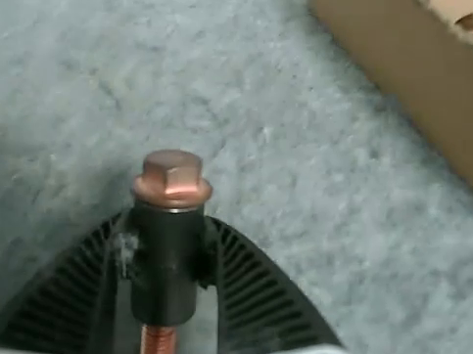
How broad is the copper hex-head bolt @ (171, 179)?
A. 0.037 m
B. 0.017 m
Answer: B.
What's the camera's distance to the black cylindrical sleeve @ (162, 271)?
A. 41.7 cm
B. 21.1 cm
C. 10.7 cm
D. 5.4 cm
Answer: C.
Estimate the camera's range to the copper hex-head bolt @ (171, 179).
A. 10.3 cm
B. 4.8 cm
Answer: A.
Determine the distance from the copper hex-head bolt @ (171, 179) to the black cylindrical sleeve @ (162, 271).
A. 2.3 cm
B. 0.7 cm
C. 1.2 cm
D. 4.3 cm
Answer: A.
